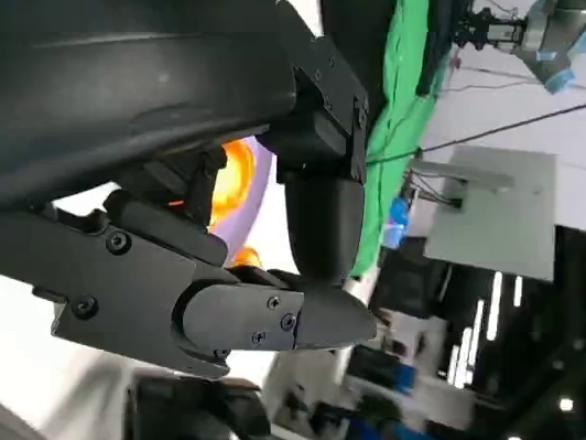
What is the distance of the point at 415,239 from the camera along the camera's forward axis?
188.6 cm

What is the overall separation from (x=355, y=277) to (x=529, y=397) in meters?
4.135

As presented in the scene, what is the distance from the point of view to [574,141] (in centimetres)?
179.5

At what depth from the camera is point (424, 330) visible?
5114mm

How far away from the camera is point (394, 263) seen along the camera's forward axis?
196.4 centimetres

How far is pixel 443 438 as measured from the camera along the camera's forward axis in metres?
4.567

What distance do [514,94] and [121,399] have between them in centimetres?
192.7

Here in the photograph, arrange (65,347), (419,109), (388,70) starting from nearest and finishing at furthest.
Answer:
(65,347) → (388,70) → (419,109)

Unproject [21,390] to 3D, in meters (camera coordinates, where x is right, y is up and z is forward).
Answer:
(-0.156, -0.099, 0.248)

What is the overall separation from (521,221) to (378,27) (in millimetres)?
906

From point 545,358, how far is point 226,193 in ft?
14.422

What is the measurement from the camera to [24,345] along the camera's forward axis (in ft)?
0.799

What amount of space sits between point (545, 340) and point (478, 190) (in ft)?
10.858

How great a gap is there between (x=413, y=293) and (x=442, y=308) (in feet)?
0.502

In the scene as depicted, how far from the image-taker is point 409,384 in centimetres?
470.9

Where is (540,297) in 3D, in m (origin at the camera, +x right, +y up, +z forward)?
(2.480, -0.777, 4.256)

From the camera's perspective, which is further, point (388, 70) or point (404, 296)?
point (404, 296)

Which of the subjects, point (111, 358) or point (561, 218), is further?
point (561, 218)

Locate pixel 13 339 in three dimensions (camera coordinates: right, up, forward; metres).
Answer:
(-0.151, -0.065, 0.235)

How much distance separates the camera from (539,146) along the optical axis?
1.870 metres

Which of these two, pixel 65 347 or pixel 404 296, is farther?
pixel 404 296

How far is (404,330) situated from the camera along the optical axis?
5.165 m

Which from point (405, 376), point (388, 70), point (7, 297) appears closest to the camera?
point (7, 297)
